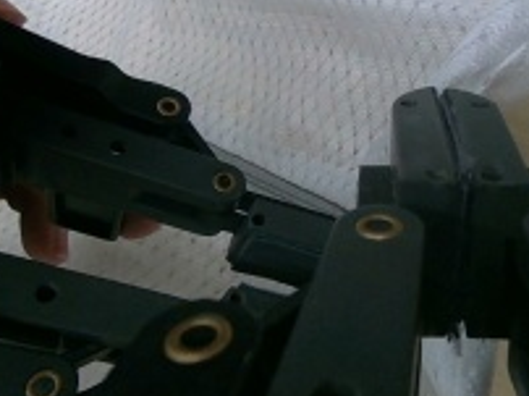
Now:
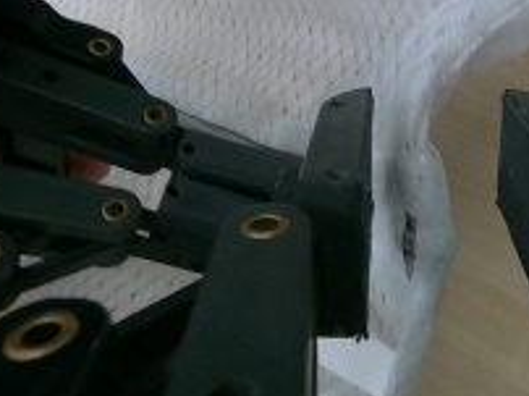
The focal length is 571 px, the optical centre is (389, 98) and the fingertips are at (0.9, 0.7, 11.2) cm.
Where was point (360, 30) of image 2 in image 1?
[384, 51]
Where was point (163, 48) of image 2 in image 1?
[180, 68]
